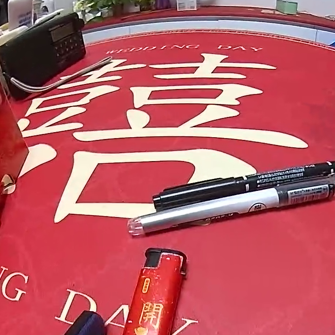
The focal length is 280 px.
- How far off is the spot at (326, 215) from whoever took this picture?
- 135 mm
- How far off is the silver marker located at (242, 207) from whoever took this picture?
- 140 mm
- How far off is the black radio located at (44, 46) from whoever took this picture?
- 370 mm
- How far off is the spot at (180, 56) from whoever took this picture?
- 371 mm
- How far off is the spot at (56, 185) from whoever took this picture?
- 190 mm
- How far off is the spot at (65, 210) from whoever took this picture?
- 170 mm
